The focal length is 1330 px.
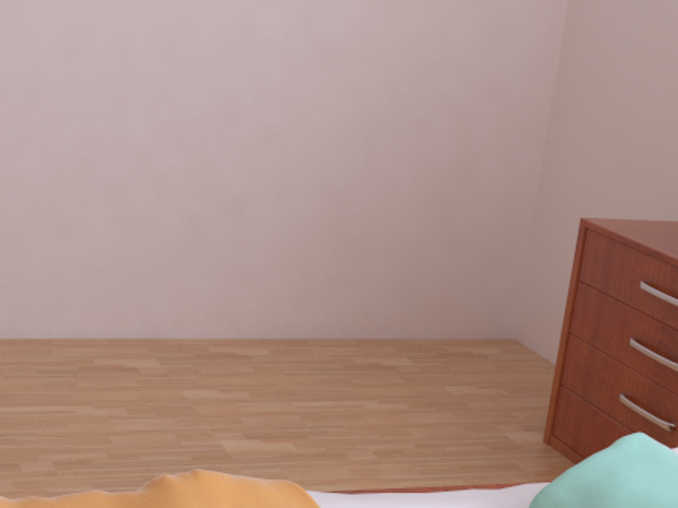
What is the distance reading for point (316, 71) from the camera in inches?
160

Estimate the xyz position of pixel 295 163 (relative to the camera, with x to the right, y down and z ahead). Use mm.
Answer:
(-135, -280, 4105)

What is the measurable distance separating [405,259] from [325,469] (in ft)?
4.06

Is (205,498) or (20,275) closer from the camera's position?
(205,498)

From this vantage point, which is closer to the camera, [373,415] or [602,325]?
[602,325]

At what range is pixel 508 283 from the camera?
451cm

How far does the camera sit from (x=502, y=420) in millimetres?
3749

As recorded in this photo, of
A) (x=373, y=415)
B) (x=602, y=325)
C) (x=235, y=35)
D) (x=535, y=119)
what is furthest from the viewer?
(x=535, y=119)

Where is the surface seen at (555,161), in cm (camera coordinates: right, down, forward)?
(70, -30, 436)

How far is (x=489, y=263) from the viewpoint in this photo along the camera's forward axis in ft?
14.6

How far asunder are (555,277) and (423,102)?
28.1 inches

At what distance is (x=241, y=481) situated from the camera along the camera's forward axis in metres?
2.25

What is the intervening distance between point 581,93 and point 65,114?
5.28 ft

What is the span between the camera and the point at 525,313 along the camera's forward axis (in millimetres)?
4511

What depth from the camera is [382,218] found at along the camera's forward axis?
168 inches

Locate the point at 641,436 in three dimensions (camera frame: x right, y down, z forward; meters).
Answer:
(0.54, 0.33, 2.40)

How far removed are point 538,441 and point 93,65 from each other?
163cm

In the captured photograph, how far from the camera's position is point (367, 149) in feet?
13.7

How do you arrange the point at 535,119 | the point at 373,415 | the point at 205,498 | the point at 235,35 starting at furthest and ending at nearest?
the point at 535,119 → the point at 235,35 → the point at 373,415 → the point at 205,498

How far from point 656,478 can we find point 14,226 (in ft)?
7.22

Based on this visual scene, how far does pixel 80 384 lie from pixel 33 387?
132 mm

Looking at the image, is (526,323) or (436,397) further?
(526,323)

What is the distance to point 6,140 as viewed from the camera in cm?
375
